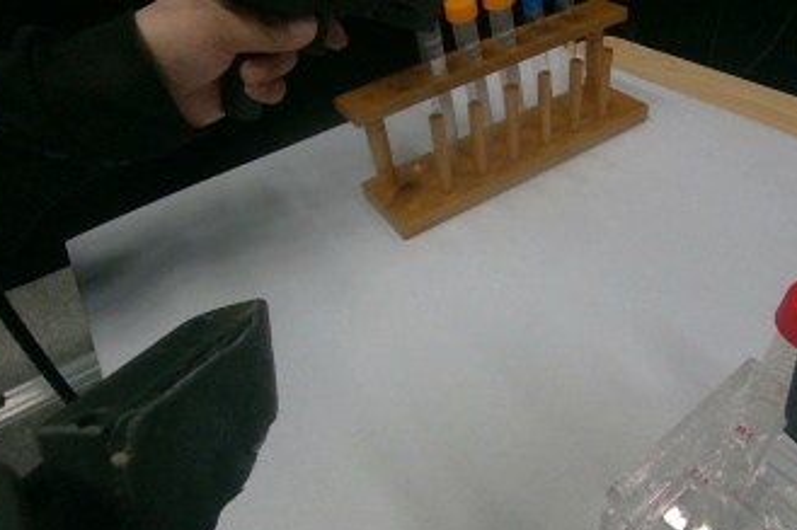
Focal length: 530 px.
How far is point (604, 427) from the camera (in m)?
0.259
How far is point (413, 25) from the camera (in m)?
0.325
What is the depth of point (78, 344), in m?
1.228
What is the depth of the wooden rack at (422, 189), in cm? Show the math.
Real size ≈ 19.5 cm
Edges: (375, 166), (609, 72)
Size in the image = √((609 − 375)² + (166 − 72)²) = 252 px
Distance = focal length × real size ÷ size in the image = 530 × 19.5 ÷ 252 = 41.0 cm
